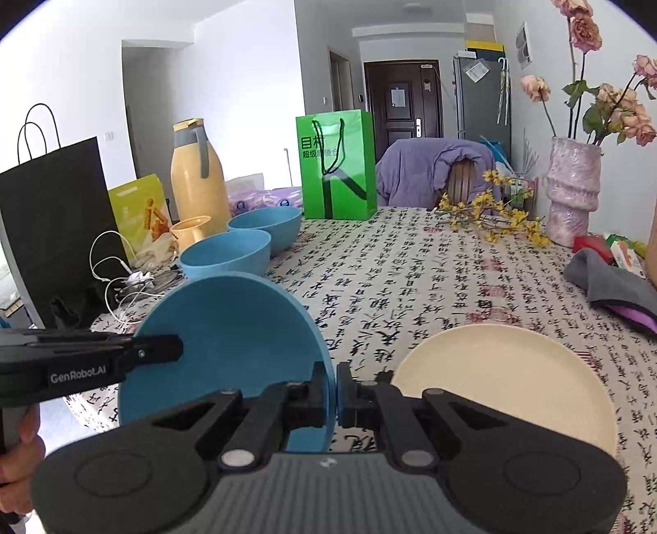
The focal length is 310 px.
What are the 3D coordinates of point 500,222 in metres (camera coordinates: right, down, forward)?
(0.378, -0.165, 0.587)

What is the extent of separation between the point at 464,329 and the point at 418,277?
0.195 m

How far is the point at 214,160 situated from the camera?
2.146 ft

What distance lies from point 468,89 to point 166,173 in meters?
3.774

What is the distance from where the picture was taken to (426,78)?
3610mm

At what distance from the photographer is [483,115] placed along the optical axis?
7.642ft

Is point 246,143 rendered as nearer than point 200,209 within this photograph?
No

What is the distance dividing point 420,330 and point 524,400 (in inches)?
5.86

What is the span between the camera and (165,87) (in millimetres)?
2776

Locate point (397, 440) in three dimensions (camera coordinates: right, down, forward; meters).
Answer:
(0.015, 0.032, 0.062)

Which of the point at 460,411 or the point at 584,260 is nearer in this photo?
the point at 460,411

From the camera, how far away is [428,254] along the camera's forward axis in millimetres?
519

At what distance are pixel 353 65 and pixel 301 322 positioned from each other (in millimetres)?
4809

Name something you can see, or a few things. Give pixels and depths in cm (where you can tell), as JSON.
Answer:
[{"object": "cream plate", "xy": [513, 378], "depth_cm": 24.3}, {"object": "black paper bag", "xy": [54, 213]}]

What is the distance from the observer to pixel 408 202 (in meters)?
1.238

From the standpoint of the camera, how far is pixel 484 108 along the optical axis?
2.281 m

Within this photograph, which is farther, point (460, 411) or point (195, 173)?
point (195, 173)

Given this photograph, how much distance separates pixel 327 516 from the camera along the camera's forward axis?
4.1 cm
